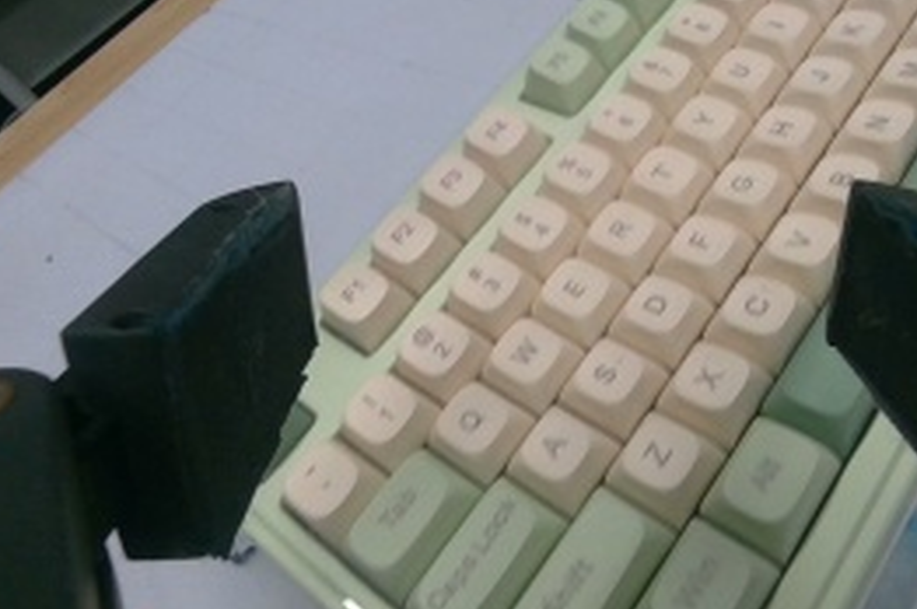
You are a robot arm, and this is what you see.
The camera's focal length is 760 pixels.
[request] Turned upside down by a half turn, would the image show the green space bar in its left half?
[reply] Yes.
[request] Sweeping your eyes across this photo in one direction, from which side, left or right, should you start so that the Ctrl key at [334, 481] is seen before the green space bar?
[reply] Left.
